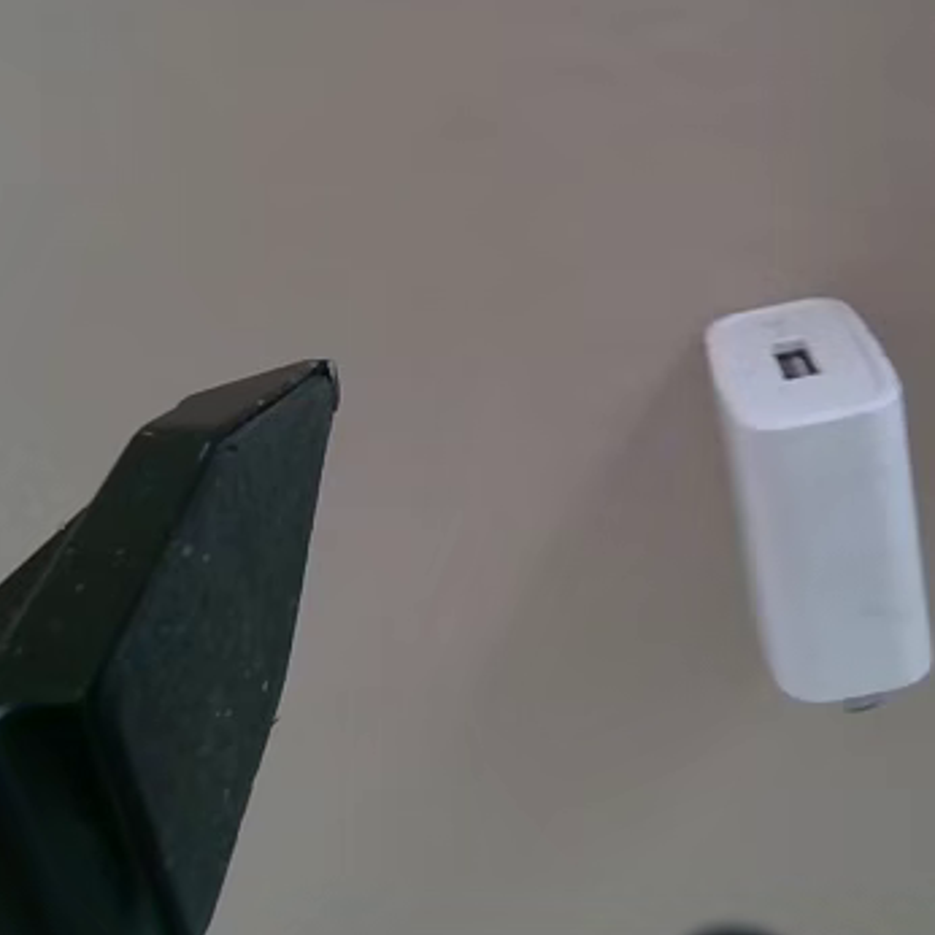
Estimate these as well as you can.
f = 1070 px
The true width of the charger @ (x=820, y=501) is 24 millimetres.
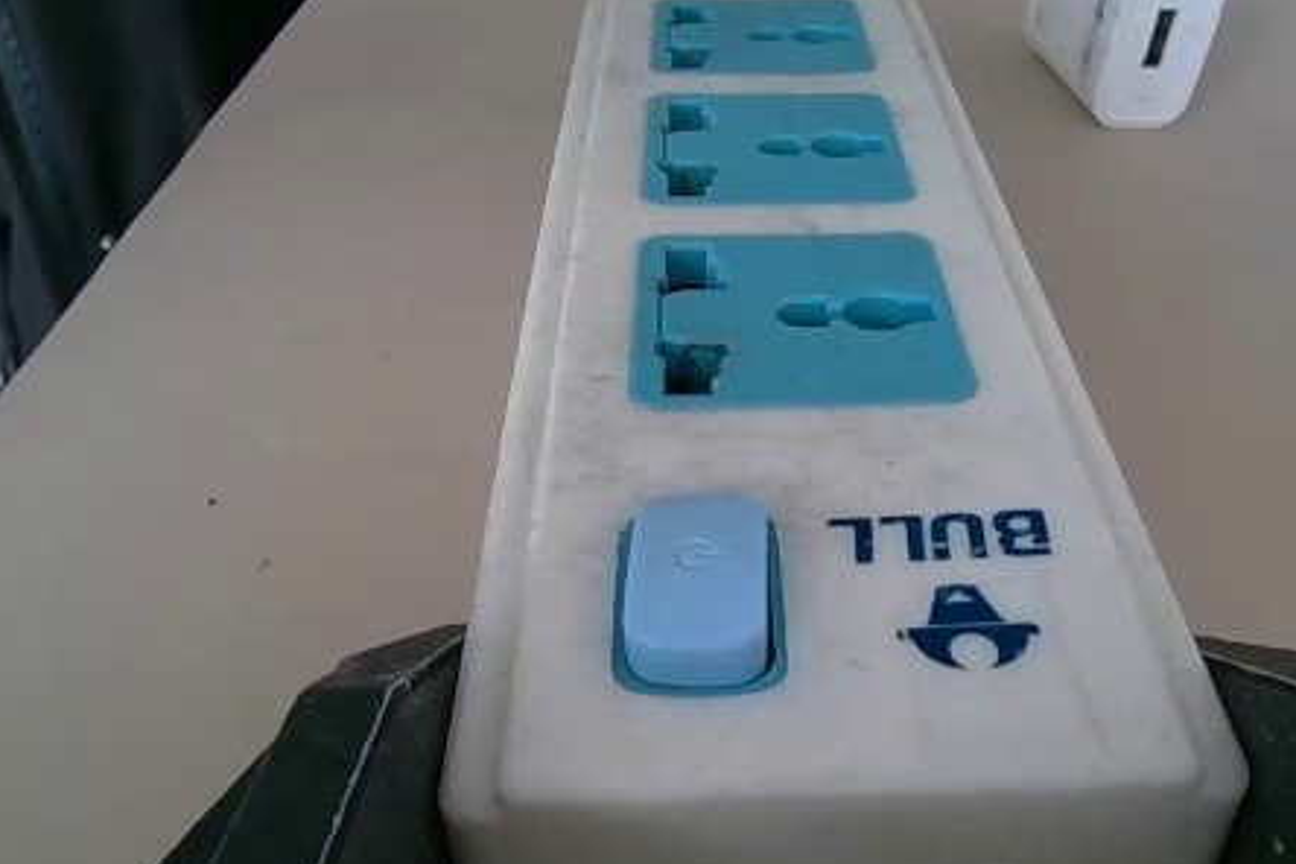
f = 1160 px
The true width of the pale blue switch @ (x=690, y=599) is 11 millimetres.
